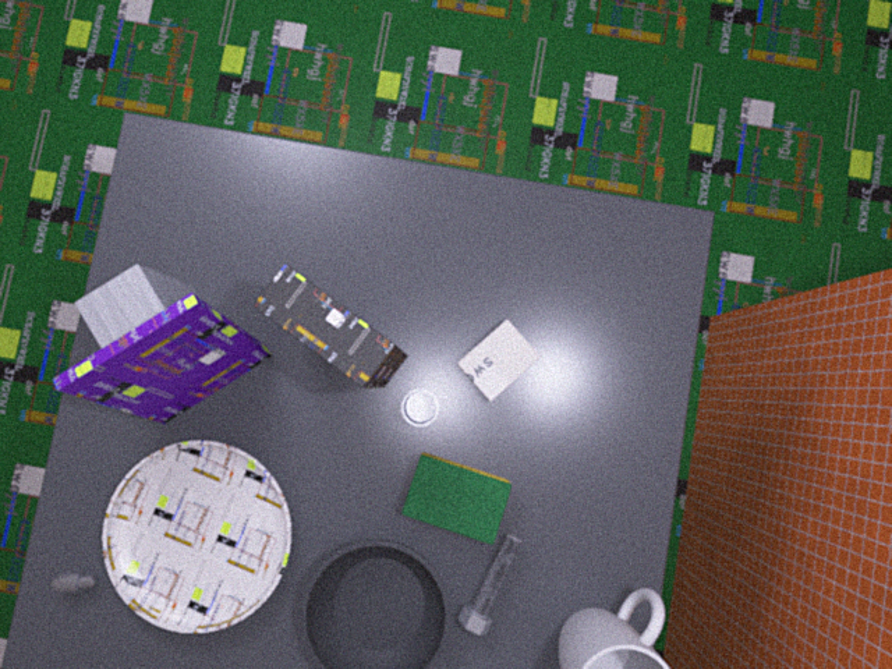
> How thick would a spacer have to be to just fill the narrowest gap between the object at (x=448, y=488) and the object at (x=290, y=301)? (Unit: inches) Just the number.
3
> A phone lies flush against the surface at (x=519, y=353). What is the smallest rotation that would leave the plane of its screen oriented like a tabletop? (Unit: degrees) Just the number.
0
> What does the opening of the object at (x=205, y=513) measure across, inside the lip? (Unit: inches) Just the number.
7
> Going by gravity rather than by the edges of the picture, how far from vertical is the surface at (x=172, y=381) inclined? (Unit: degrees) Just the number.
16
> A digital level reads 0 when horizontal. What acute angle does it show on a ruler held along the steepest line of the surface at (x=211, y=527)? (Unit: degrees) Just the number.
0
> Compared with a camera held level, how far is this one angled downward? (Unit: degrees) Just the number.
85
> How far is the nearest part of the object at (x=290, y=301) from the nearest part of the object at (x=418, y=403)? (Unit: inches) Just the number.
1
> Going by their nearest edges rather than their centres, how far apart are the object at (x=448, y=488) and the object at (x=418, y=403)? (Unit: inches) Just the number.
1
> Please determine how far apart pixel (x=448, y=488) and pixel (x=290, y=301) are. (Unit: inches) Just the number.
9
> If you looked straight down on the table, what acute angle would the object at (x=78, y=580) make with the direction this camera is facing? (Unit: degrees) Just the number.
86
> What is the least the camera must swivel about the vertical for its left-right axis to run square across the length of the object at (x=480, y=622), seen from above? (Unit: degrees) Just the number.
25
